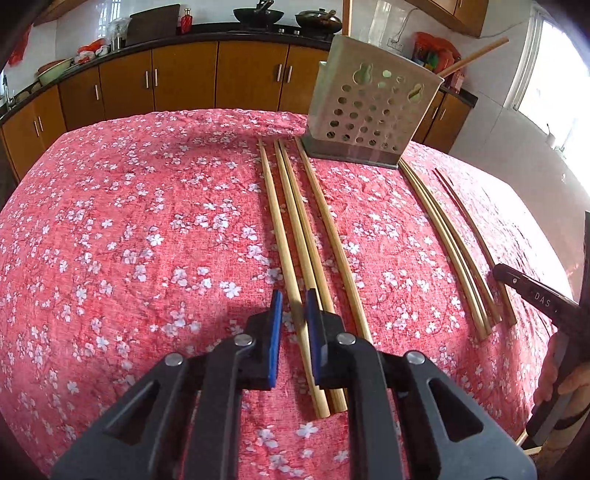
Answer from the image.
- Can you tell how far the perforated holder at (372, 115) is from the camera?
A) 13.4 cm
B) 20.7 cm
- B) 20.7 cm
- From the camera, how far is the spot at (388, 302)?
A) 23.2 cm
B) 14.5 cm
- B) 14.5 cm
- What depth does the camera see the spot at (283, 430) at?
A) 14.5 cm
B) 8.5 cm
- B) 8.5 cm
